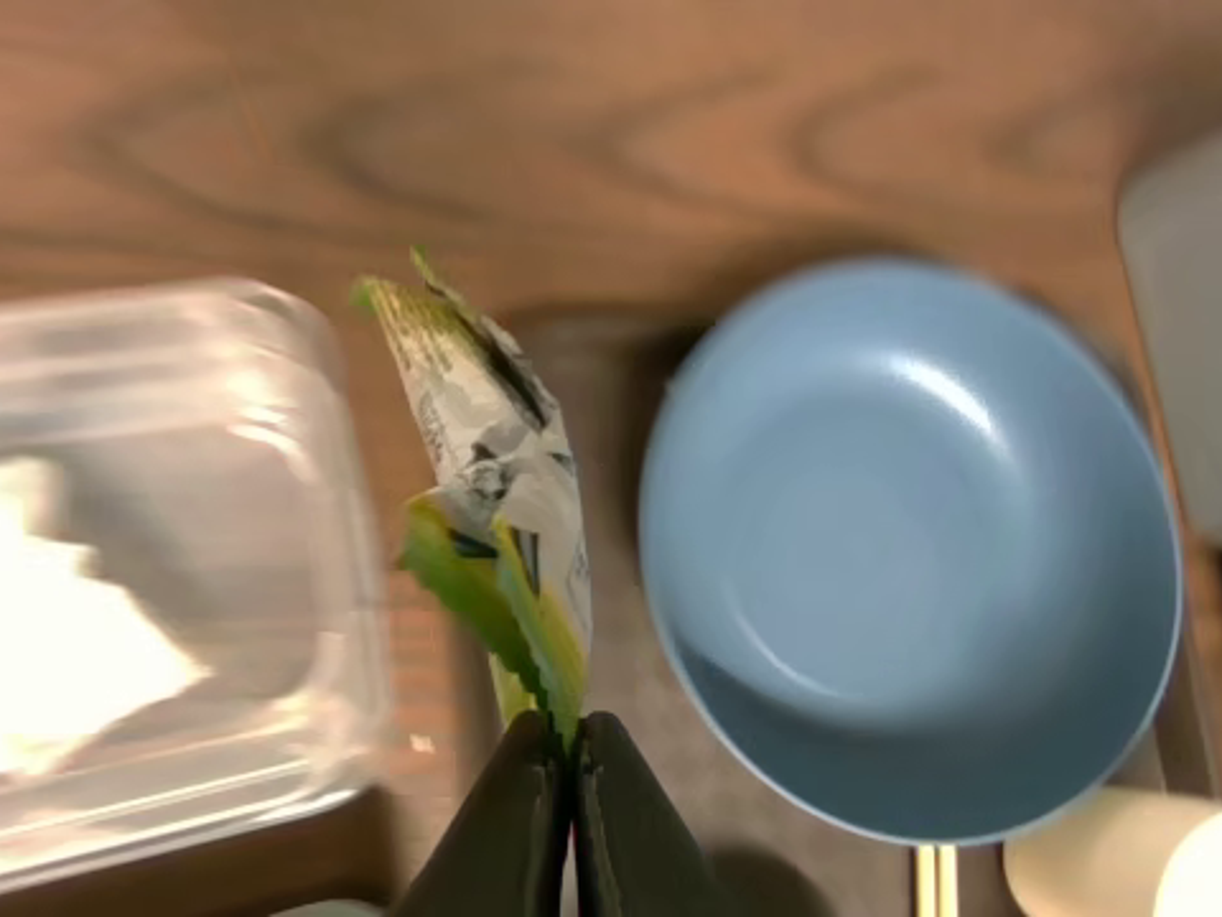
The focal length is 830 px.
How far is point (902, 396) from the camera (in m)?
0.339
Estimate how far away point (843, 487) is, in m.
0.335
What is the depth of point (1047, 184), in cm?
38.0
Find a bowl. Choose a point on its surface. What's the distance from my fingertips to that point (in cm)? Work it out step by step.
Where the fingertips would meet: at (550, 753), depth ≈ 9.5 cm
Bowl: at (912, 546), depth ≈ 33.6 cm
Forward = object depth − fingertip depth = 33.6 − 9.5 = 24.1 cm
Right of the fingertips ≈ 14.5 cm
Down from the fingertips ≈ 0.1 cm
Distance = √(forward² + right² + down²) = √(24.1² + 14.5² + 0.1²) = 28.1 cm
